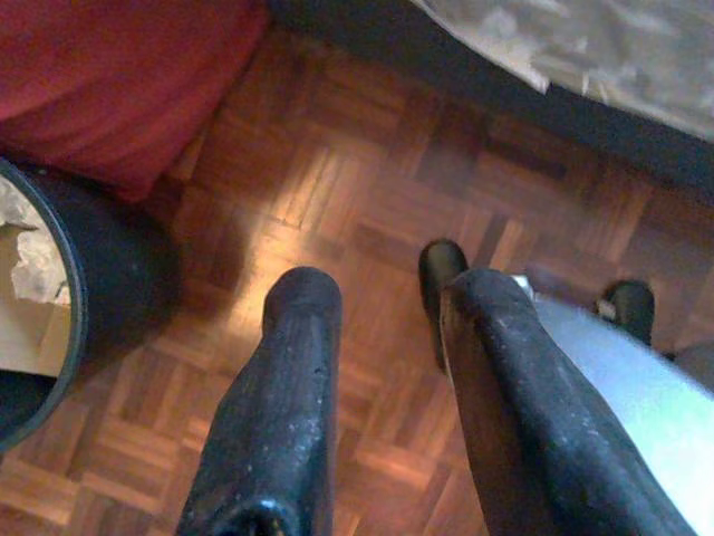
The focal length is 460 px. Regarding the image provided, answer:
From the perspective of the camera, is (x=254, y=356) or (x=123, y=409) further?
(x=123, y=409)

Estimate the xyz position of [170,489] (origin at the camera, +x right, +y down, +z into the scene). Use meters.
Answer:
(-0.289, 0.345, 0.698)

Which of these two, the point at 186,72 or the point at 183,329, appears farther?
the point at 183,329

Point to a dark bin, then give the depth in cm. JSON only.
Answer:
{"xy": [78, 302], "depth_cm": 39.1}

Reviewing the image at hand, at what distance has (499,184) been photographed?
2.067 feet

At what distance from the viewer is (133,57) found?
0.45 metres

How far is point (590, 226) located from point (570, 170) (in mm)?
83

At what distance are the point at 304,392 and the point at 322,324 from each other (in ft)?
0.06

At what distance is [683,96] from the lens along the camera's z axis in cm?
36.9

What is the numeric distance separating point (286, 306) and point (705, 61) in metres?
0.40

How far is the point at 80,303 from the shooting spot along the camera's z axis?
39.3 centimetres

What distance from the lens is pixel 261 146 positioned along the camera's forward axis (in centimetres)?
64.2

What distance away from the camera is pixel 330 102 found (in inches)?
24.92

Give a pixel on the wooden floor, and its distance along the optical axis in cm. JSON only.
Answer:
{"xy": [368, 201], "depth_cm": 64.1}

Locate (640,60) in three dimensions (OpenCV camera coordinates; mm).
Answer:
(224, -163, 349)

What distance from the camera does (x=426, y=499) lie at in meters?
0.68

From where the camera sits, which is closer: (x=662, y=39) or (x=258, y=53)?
(x=662, y=39)

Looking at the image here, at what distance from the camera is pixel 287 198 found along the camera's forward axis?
646 millimetres

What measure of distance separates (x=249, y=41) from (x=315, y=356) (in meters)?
0.62
